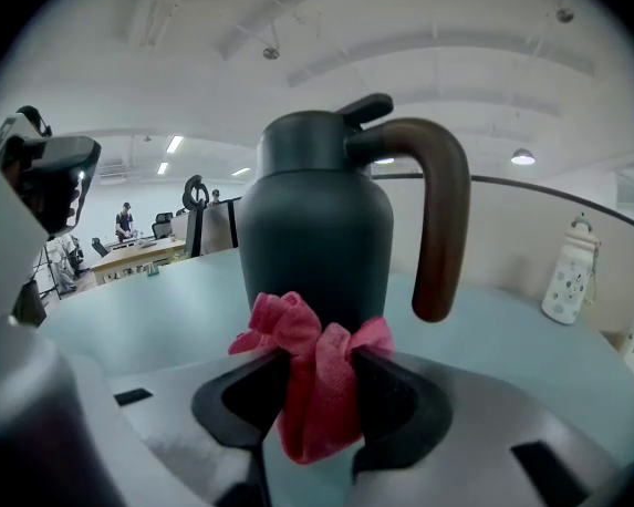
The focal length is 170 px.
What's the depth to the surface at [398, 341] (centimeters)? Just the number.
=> 17.6
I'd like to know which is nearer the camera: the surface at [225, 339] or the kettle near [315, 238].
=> kettle near [315, 238]
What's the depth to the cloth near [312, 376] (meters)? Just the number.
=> 0.085
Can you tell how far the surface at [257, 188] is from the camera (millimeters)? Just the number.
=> 105
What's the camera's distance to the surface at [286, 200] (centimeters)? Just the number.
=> 9.1
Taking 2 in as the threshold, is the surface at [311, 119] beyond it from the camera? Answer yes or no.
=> yes
